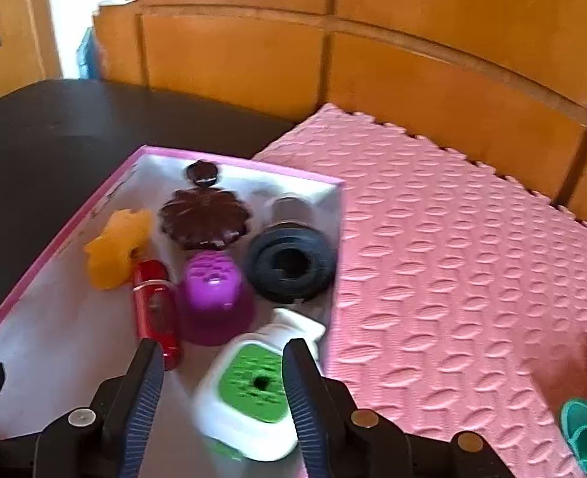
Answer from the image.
the purple perforated dome @ 213,296 to the spot at 481,8 straight line - 0.43 metres.
straight-line distance the orange crown-shaped mould @ 116,249 to the pink foam mat @ 470,274 - 0.28 metres.
the spot at 67,443 camera depth - 0.06 metres.
which nearer the pink foam mat @ 470,274 vs the red cylinder @ 159,312 - The red cylinder.
the red cylinder @ 159,312 / the spot at 410,123 distance - 0.42 metres.
